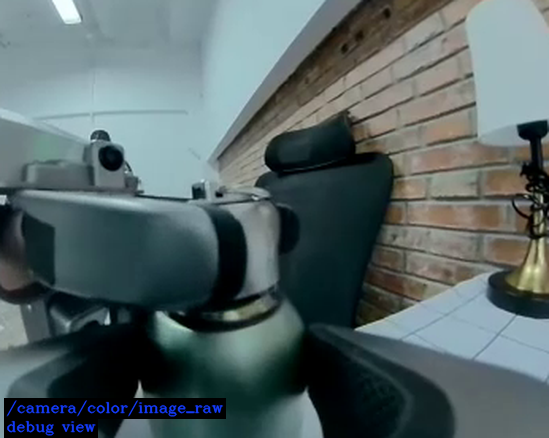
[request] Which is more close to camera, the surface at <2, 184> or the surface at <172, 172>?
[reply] The surface at <2, 184>.
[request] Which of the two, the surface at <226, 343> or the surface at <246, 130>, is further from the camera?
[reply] The surface at <246, 130>.
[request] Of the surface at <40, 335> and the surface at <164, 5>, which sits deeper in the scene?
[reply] The surface at <164, 5>.
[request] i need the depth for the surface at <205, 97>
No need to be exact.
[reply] About 2717 mm.
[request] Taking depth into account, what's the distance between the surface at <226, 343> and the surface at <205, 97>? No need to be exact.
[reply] About 3178 mm.
